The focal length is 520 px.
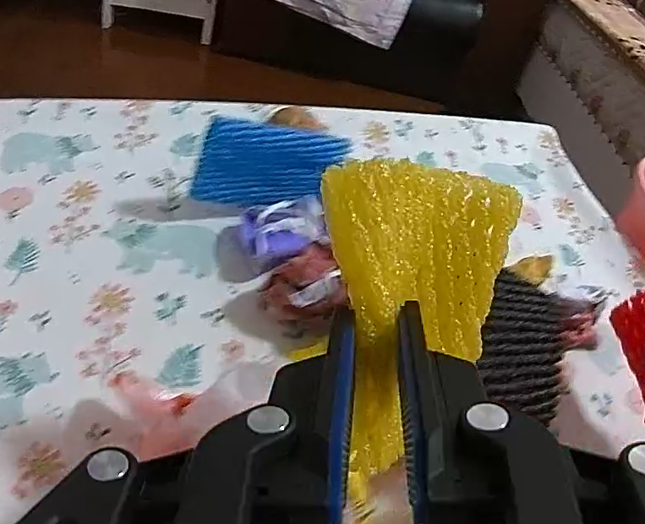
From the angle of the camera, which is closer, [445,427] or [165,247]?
[445,427]

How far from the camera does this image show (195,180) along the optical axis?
276mm

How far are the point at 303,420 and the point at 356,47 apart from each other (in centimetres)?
145.1

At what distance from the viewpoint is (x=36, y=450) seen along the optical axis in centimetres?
18.4

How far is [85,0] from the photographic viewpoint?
160.3cm

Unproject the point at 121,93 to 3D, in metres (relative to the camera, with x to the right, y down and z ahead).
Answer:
(-0.541, -0.425, 1.253)

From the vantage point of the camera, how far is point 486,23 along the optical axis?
1301 millimetres

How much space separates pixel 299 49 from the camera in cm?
141.7

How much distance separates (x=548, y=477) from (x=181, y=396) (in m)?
0.170

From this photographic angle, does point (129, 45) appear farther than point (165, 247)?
Yes

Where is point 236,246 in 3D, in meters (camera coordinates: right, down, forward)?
(-0.048, -0.008, 0.291)

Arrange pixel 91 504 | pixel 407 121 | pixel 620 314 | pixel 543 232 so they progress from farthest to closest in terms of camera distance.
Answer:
1. pixel 407 121
2. pixel 543 232
3. pixel 620 314
4. pixel 91 504

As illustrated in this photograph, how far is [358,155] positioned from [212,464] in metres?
0.325

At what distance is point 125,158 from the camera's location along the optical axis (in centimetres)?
31.8

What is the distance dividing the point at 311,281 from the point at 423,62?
52.10 inches

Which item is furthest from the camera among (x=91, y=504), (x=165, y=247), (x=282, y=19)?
(x=282, y=19)

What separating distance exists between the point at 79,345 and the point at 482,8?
1.406 metres

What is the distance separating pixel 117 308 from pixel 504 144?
1.118 feet

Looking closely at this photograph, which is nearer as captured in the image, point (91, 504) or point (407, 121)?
point (91, 504)

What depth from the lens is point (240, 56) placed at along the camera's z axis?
1.475 m

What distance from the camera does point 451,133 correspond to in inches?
16.50

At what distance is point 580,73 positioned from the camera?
1.107 m

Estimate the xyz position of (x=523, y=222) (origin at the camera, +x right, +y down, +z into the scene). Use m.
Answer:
(0.149, -0.027, 0.366)
